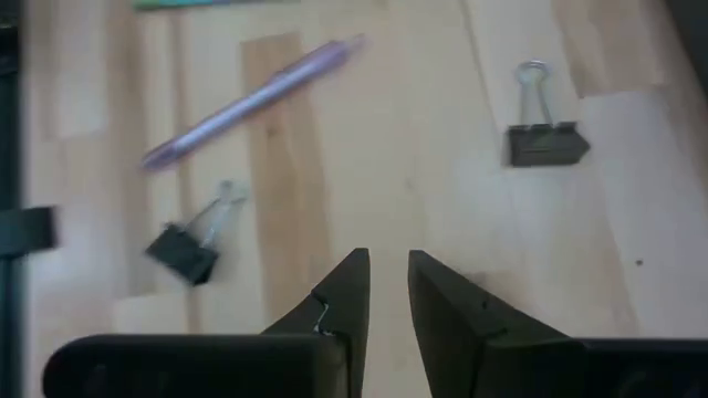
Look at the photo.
In a straight line, how far is the pink pen at [249, 100] from the fingertips? Measure in millimeters. -> approximately 140 millimetres
